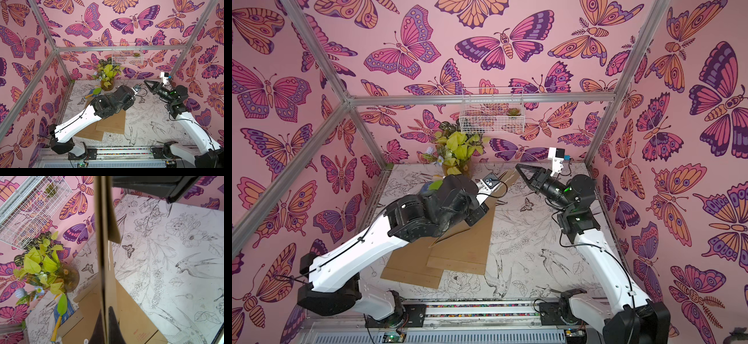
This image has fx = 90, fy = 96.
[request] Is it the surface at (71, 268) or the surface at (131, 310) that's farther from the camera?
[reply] The surface at (71, 268) is further.
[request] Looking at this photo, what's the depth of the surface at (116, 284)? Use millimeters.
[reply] Its depth is about 482 mm.
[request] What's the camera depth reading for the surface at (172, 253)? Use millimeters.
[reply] Roughly 449 mm.
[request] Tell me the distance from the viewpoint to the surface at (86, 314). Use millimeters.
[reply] It's 470 mm away.
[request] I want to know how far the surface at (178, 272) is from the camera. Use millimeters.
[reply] Estimated at 413 mm.
